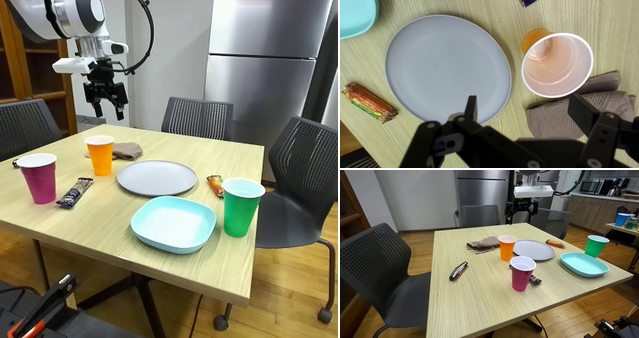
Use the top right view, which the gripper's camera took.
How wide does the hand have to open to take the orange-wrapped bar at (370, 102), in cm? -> 4.4 cm
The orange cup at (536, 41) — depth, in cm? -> 21.9 cm
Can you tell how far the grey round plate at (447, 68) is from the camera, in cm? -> 36.5 cm
